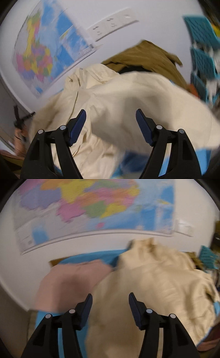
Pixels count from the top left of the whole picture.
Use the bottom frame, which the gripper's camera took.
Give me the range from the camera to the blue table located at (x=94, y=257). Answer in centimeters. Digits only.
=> 39.6
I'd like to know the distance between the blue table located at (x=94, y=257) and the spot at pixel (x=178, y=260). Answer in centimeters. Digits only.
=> 42.1
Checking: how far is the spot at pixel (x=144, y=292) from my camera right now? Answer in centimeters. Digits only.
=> 23.0
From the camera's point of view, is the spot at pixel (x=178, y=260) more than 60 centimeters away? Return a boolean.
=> False
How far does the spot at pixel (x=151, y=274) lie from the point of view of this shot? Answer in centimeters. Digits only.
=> 29.5
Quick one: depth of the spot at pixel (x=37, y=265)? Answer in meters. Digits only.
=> 0.372
